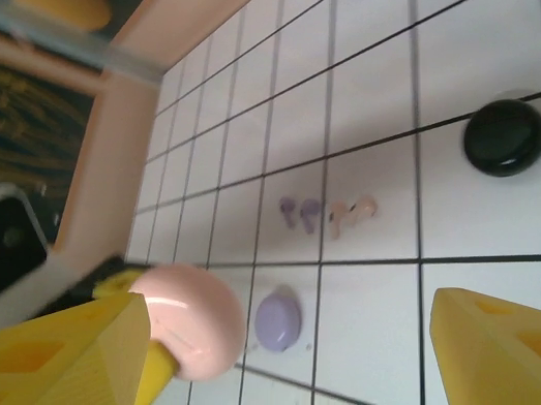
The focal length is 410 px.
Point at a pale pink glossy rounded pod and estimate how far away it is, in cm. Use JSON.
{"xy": [196, 312], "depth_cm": 14.3}
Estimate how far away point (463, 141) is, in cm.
26.8
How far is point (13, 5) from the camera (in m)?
0.75
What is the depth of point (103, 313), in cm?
7.9
